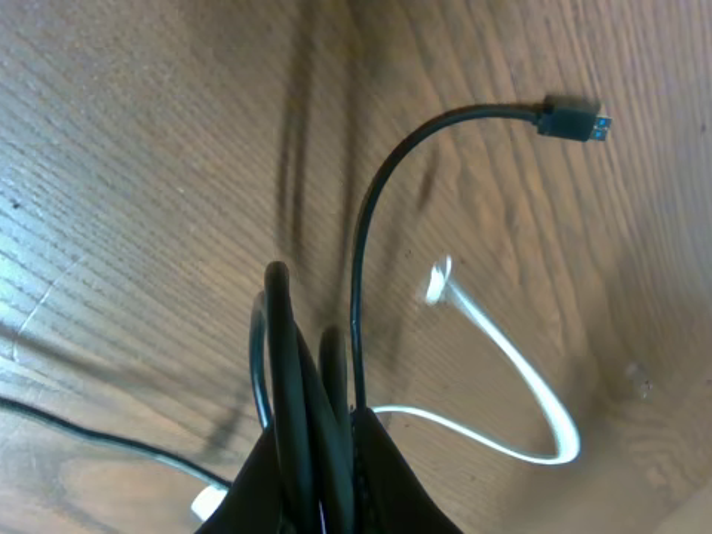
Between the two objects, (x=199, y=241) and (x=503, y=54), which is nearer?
(x=199, y=241)

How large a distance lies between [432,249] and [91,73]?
170mm

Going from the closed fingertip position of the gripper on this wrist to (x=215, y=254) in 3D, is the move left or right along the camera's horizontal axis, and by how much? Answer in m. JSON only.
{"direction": "left", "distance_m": 0.050}

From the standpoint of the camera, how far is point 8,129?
139 mm

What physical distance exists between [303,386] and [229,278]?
0.437 ft

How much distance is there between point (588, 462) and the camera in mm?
514

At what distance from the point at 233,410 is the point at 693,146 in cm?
32.3

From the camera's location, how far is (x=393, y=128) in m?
0.205

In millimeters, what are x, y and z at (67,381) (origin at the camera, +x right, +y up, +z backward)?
(-119, -47, -189)

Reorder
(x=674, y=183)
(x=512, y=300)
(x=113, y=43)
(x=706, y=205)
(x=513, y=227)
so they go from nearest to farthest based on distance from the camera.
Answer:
(x=113, y=43), (x=513, y=227), (x=512, y=300), (x=674, y=183), (x=706, y=205)

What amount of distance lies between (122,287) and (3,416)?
0.240 feet

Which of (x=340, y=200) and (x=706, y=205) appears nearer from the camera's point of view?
(x=340, y=200)

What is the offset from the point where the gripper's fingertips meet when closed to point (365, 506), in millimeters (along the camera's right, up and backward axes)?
(9, 4, 34)

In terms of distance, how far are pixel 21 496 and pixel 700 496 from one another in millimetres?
962

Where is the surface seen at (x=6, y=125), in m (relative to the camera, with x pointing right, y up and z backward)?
(-0.106, 0.043, -0.139)

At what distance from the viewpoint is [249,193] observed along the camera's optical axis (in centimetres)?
18.8

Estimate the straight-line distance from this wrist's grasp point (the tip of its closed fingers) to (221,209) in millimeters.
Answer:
116

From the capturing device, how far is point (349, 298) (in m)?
0.241

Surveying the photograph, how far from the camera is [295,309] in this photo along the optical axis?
22.8 cm

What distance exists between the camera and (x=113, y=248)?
172 mm

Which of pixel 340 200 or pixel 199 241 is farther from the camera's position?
pixel 340 200

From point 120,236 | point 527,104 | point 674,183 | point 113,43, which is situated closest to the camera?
point 113,43

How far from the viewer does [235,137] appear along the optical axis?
175 mm

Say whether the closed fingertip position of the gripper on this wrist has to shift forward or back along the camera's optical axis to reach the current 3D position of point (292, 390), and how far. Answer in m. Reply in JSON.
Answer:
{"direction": "back", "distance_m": 0.020}

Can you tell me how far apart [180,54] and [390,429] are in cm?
25.2

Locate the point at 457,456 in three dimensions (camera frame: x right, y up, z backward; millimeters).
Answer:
(77, -146, -375)

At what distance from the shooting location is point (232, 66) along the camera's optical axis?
0.162m
